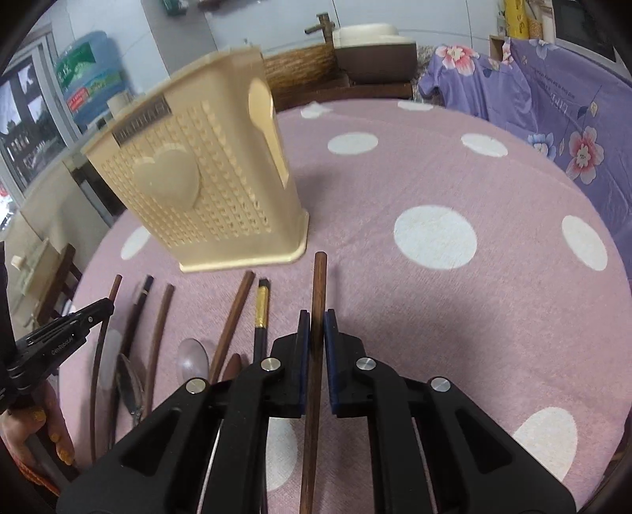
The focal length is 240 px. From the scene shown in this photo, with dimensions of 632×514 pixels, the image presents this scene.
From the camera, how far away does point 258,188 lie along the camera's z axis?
14.1cm

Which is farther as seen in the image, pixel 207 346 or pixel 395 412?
pixel 207 346

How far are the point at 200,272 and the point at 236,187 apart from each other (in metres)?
0.110

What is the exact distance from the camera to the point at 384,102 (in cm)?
40.2

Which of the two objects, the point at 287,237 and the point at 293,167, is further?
the point at 293,167

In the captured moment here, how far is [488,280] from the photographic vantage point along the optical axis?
5.53 inches

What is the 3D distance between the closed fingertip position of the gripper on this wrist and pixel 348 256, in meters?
0.070

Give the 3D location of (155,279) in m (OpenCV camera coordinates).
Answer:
(-0.178, 0.026, 0.225)

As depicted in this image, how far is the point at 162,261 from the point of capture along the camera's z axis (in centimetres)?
24.1

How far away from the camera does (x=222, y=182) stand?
0.136 m

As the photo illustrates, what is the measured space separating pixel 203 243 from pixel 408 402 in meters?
0.182

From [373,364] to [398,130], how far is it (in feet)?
1.096

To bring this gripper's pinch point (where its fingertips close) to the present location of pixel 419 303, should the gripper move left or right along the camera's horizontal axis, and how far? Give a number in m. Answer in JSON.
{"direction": "right", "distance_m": 0.066}

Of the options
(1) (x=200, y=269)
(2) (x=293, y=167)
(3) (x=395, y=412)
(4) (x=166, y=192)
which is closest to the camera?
(3) (x=395, y=412)

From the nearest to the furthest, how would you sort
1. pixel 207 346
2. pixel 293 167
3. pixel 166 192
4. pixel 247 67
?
pixel 247 67 < pixel 166 192 < pixel 207 346 < pixel 293 167

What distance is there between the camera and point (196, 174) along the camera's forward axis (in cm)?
13.0

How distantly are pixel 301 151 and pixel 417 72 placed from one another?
0.530 metres

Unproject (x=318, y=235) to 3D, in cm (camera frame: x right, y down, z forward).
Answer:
(0.2, -1.7, 20.5)

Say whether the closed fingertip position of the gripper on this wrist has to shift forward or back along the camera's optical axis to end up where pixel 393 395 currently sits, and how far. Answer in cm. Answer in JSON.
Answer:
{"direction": "back", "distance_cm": 7.0}

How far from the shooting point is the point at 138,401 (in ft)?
0.424

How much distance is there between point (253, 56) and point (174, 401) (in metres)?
0.171

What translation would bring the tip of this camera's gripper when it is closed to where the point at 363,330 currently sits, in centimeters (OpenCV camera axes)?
(2.8, 1.0, 1.5)

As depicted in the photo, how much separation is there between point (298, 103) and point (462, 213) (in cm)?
62.7

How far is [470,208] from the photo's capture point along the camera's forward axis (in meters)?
0.186

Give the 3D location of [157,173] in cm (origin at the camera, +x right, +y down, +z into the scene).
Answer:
(-10.3, -5.3, 12.7)

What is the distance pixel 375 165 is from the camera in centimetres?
25.7
